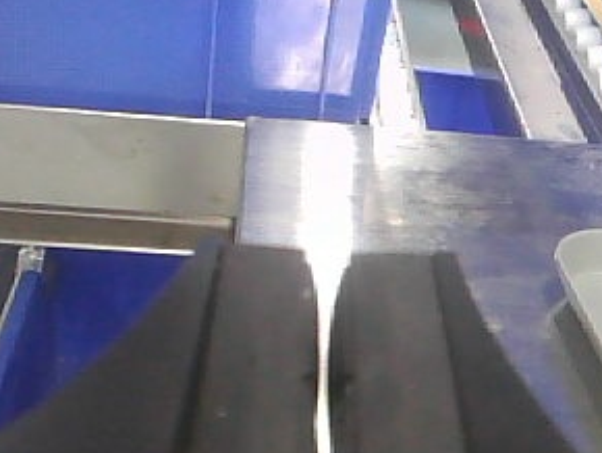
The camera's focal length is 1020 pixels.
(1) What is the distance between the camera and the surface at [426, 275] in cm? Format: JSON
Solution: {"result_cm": 11.2}
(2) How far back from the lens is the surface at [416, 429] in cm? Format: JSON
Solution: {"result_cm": 8.9}
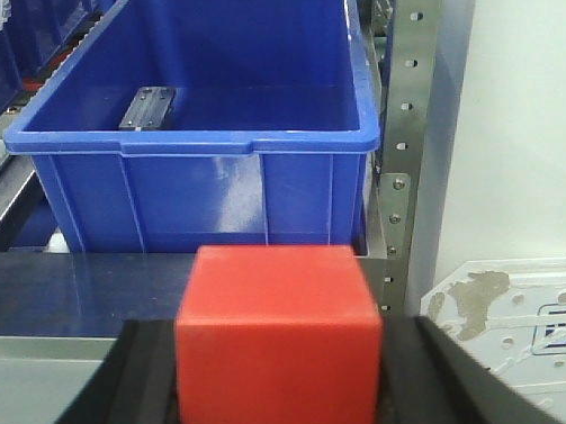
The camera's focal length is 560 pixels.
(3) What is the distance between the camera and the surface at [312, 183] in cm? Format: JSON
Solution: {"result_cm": 51.5}
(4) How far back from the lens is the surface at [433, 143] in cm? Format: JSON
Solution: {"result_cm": 76.4}
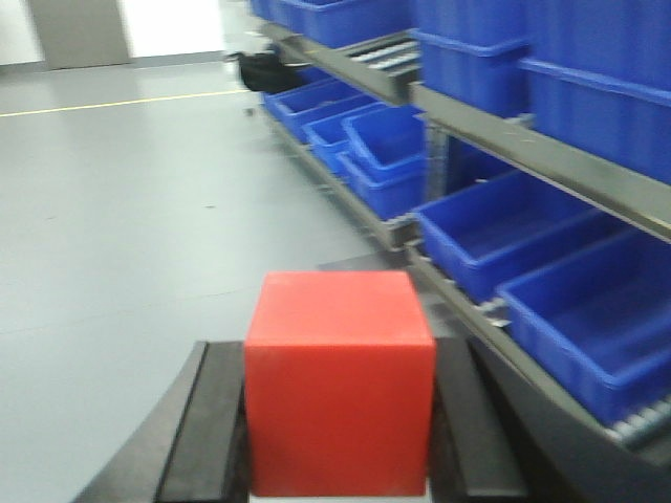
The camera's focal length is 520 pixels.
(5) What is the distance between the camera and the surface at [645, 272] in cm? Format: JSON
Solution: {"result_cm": 100.2}
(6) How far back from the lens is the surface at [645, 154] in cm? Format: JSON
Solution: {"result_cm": 78.7}
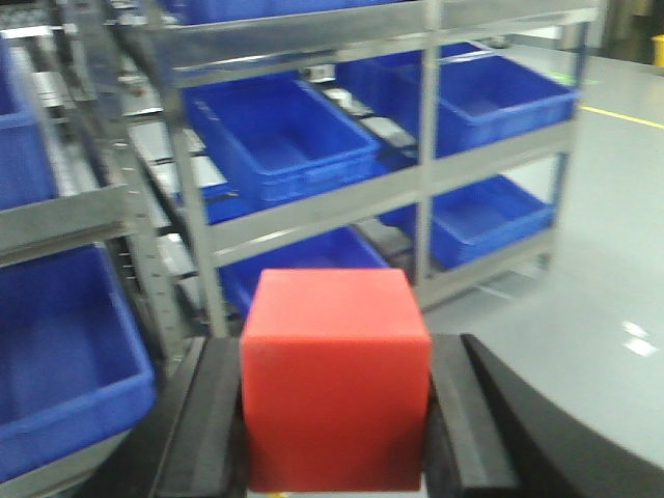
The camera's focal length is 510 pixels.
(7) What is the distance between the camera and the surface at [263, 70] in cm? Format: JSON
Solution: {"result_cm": 102.8}
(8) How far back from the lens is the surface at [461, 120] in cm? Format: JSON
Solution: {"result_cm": 143.1}
